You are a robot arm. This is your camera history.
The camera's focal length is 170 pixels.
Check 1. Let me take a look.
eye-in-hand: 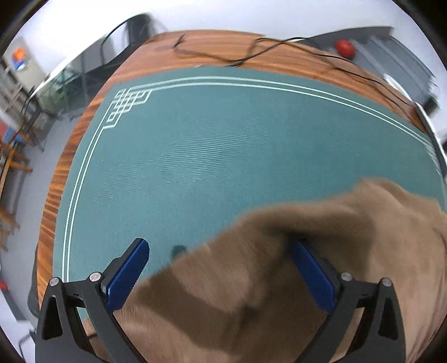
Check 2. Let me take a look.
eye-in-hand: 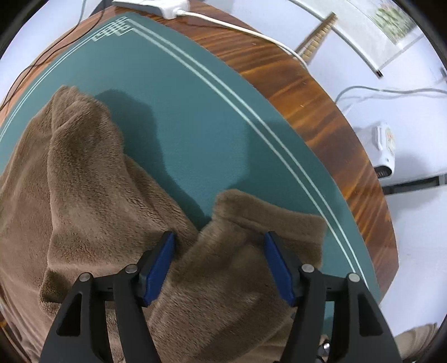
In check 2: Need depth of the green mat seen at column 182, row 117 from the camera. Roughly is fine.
0.15m
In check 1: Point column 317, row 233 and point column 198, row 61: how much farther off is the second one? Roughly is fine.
0.10m
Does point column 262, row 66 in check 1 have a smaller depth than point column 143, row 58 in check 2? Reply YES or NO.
NO
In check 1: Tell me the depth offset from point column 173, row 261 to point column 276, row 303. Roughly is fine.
-0.02m
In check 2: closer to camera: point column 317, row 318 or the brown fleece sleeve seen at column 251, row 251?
Point column 317, row 318
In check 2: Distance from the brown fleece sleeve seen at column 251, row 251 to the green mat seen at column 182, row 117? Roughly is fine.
0.13m
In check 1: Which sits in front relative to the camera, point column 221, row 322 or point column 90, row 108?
Point column 221, row 322
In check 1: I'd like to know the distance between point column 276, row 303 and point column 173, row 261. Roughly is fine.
0.08m
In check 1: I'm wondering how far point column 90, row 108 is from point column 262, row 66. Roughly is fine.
0.27m
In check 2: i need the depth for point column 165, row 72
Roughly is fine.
0.16m
